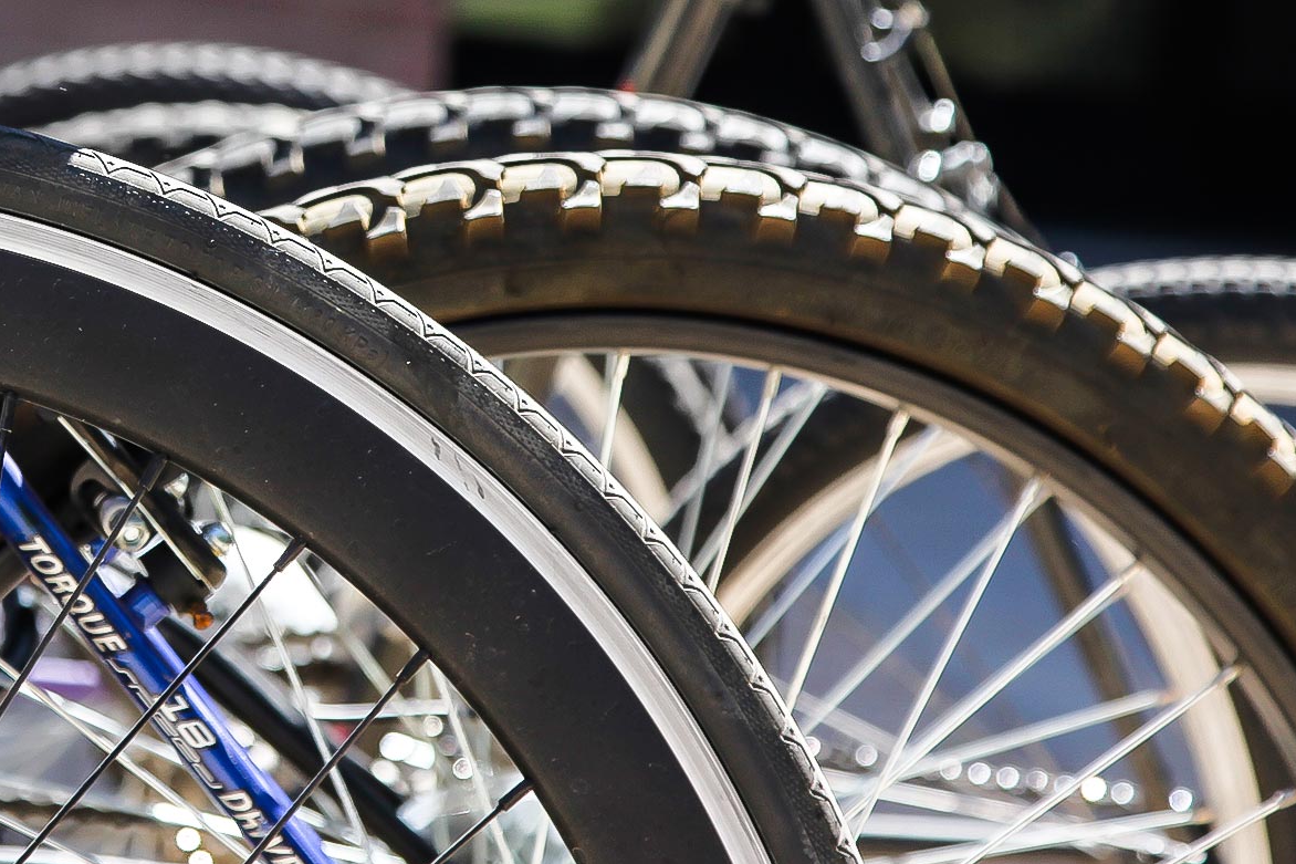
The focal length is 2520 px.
(1) Distance of the black bicycle tire at [512, 133] from the lens?
Solution: approx. 885 millimetres
